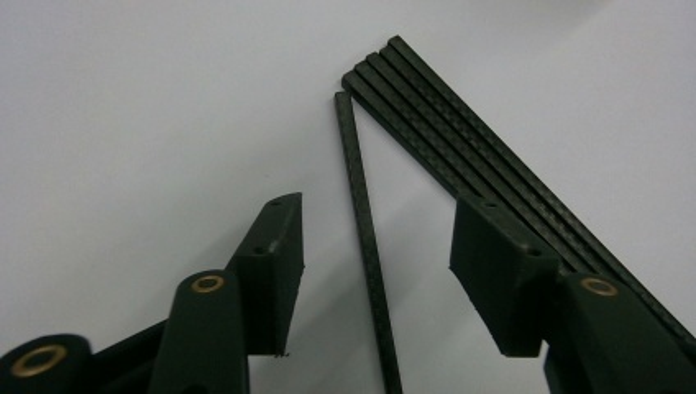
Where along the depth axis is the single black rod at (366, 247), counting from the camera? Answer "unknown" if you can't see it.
13.0 cm.

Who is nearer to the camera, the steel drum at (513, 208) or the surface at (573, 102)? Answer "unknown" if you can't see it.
unknown

